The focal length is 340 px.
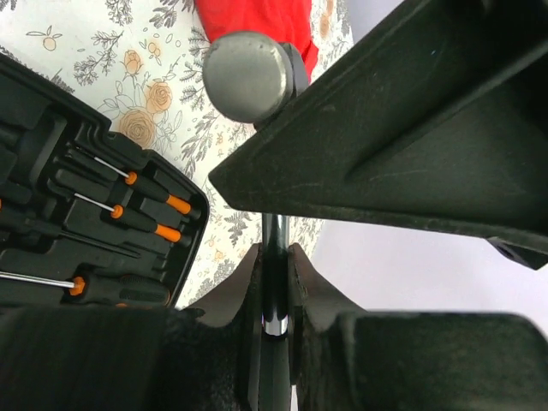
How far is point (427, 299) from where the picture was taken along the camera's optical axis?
0.65 metres

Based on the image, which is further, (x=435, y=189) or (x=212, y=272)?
(x=212, y=272)

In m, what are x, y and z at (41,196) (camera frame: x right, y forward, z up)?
(-0.161, 0.226, 0.009)

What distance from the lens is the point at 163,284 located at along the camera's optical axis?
0.33 metres

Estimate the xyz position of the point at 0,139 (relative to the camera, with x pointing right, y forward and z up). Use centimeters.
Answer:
(-16.3, 19.5, 4.1)

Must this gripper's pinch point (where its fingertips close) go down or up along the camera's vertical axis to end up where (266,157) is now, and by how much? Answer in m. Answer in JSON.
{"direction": "up", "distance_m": 0.032}

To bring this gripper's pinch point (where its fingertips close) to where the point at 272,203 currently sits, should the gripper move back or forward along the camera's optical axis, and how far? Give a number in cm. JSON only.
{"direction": "back", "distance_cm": 6.0}

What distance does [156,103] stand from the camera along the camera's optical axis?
310 mm

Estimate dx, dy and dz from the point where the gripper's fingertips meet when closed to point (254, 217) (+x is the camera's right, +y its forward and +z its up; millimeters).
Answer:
(-33, 357, 6)

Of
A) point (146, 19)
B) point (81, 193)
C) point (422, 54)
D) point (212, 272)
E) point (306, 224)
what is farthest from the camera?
point (306, 224)

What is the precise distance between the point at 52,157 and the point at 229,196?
19.9cm

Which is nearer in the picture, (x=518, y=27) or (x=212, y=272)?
(x=518, y=27)

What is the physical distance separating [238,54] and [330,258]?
0.70 meters

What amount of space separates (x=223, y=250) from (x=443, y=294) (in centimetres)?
44.9

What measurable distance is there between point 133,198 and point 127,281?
0.07 meters

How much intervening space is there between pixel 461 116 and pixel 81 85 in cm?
26.5

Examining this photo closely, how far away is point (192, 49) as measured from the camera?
334 mm

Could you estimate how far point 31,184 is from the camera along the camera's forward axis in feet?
0.72

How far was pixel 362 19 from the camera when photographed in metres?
0.71

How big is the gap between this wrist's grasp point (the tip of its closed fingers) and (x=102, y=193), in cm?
17.2

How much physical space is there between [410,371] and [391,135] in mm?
62

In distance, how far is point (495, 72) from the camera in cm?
7.0

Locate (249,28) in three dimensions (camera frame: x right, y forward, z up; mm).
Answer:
(-30, 366, 199)

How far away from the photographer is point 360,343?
3.4cm

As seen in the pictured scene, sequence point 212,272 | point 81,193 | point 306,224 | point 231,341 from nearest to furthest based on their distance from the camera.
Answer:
point 231,341
point 81,193
point 212,272
point 306,224

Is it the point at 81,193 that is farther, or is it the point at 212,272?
the point at 212,272

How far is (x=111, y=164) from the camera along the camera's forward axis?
0.846 ft
